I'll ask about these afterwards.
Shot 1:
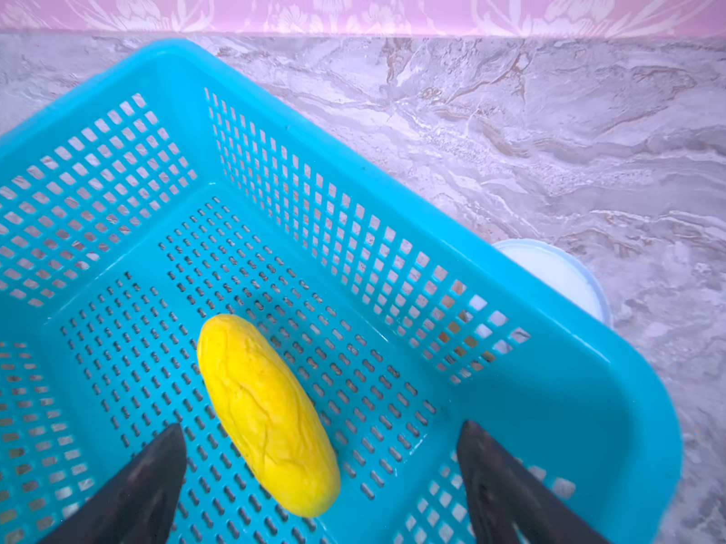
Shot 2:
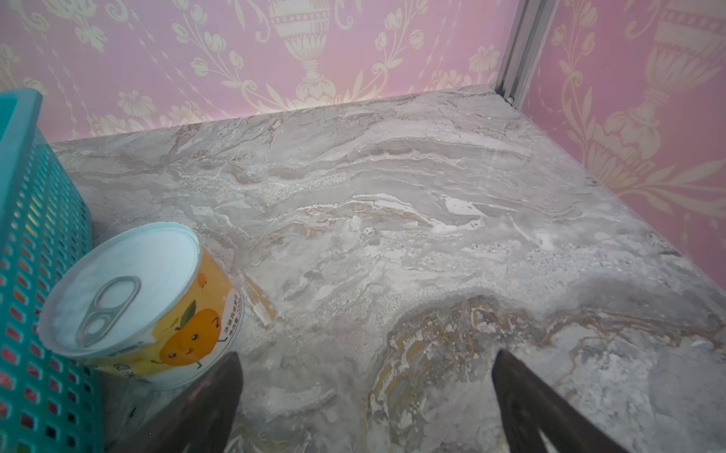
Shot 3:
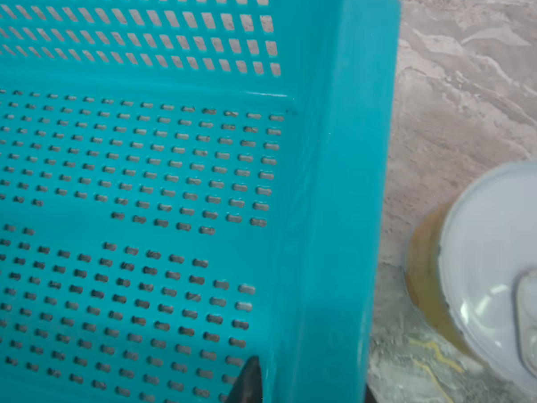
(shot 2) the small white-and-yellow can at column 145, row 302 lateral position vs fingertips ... Left by 129 mm
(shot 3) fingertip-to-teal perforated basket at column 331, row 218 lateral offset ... Right by 8 mm
